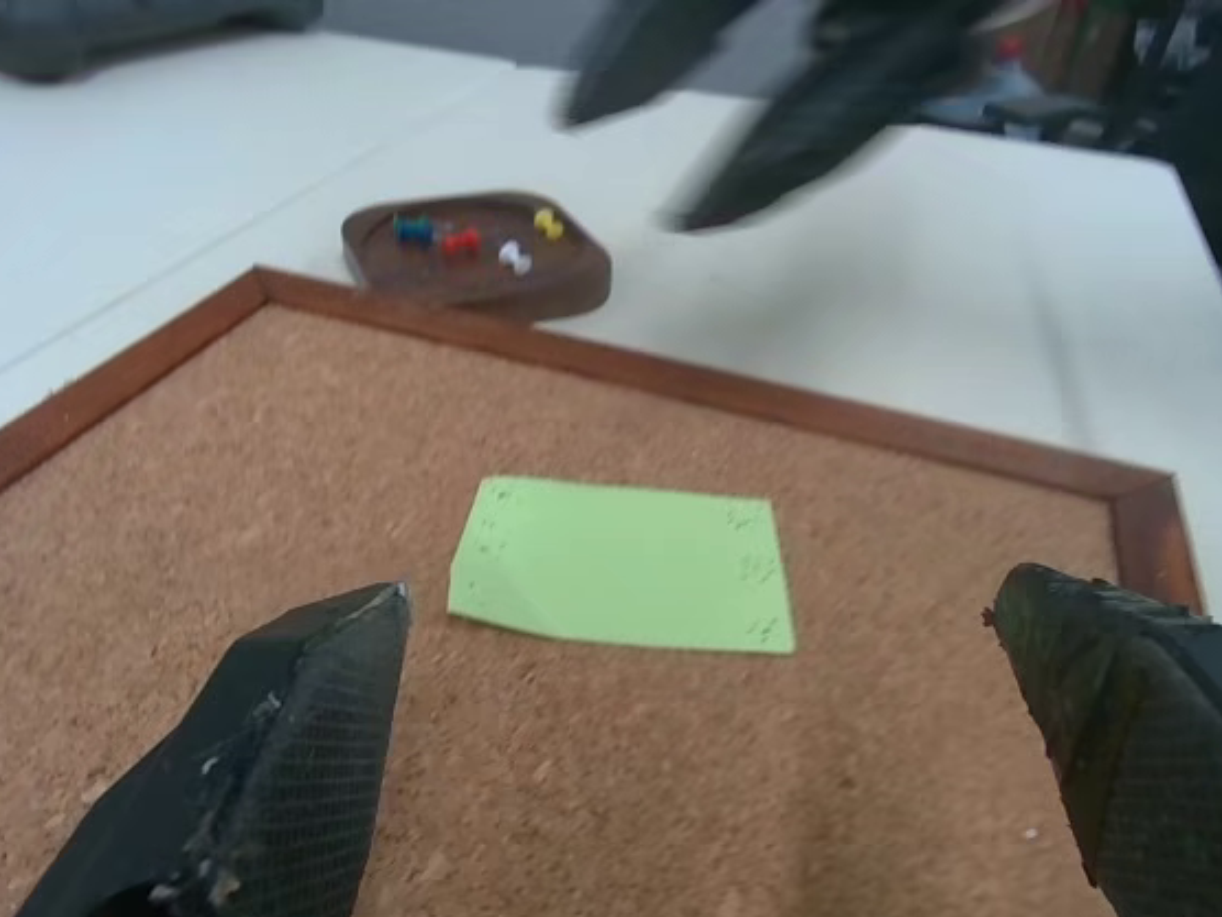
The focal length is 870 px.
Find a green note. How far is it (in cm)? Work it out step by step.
Position in the image: (583, 561)
Endpoints: (457, 549), (783, 581)
Size in the image = sqrt((783 - 457)**2 + (581 - 549)**2) = 328 px
Physical size ~ 7.6 cm
Depth = focal length * physical size / size in the image = 870 * 7.6 / 328 = 20.2 cm
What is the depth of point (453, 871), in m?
0.143
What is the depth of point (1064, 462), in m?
0.239
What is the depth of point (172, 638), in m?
0.175
